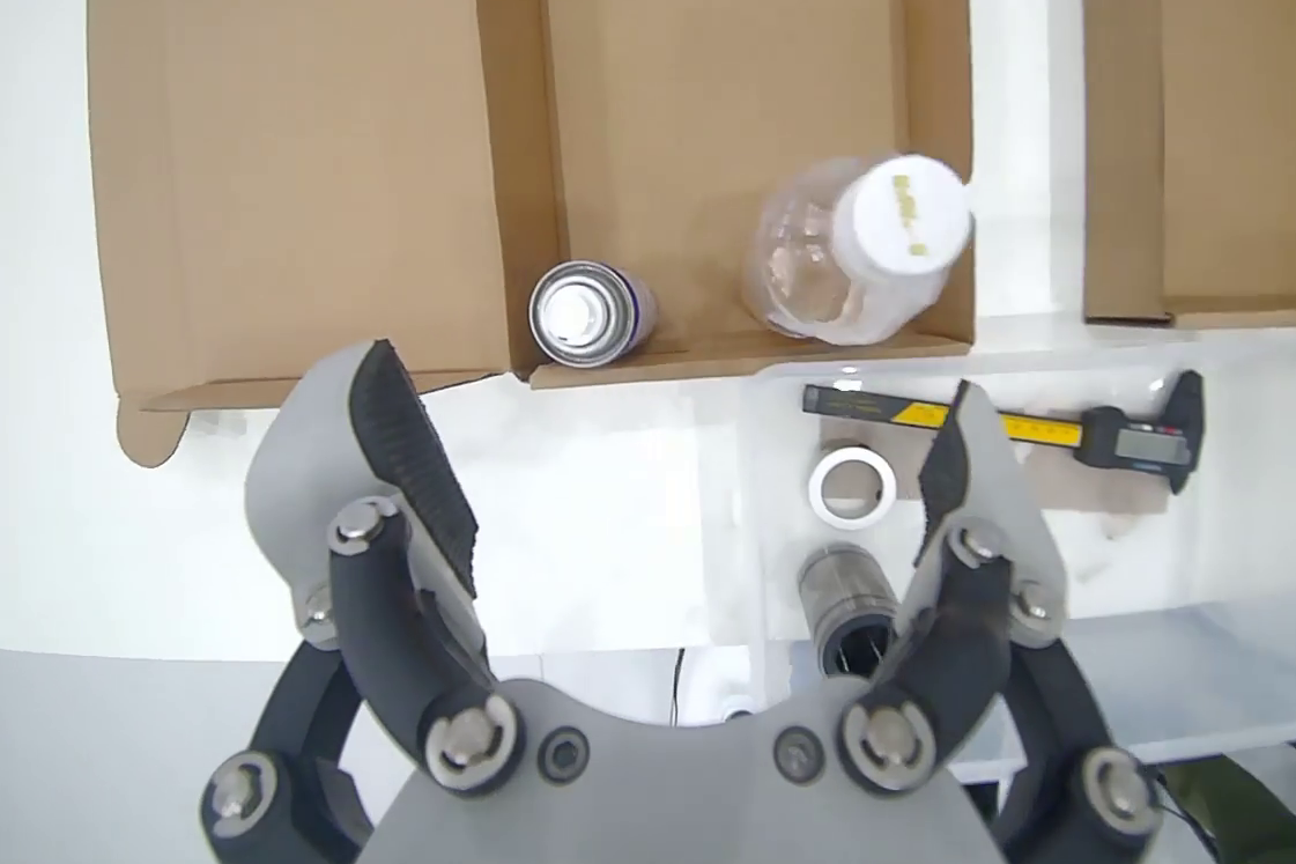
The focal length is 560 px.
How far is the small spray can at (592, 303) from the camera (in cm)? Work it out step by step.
Physical size ≈ 4.3 cm
Endpoints: (592, 261), (592, 368)
Apparent size = 368 − 261 = 107 px
Distance from the camera = focal length × physical size ÷ apparent size = 560 × 4.3 ÷ 107 = 22.5 cm
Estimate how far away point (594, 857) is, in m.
0.051
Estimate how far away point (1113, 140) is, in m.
0.278
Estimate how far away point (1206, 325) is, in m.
0.245
